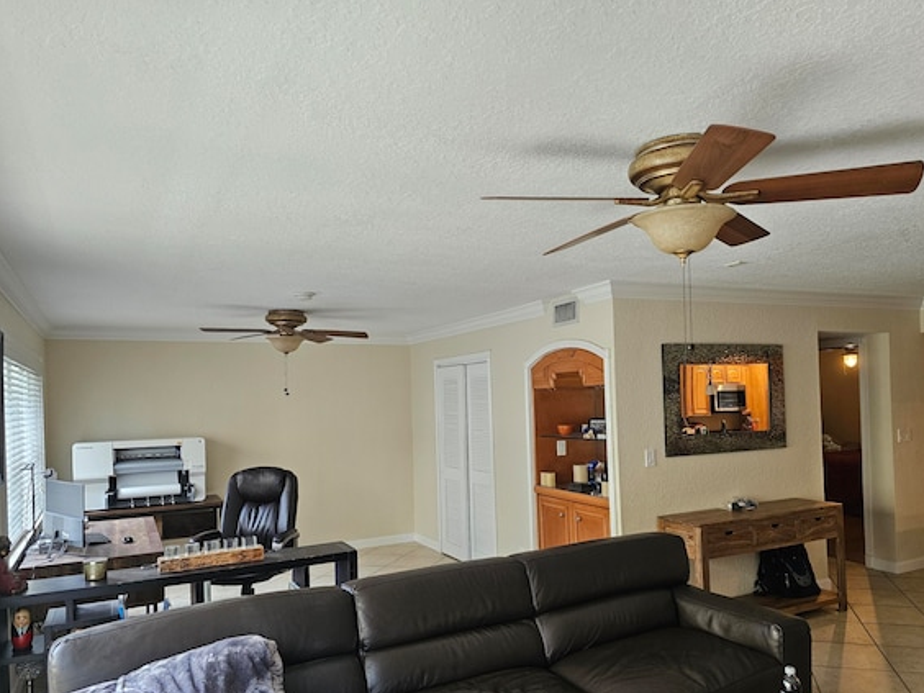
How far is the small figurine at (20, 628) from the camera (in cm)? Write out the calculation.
Edge pixels: (22, 608), (22, 654)
Real size ≈ 20.4 cm
Apparent size = 654 - 608 = 46 px
Focal length ≈ 680 px
Depth = focal length * real size / apparent size = 680 * 20.4 / 46 = 301.6 cm
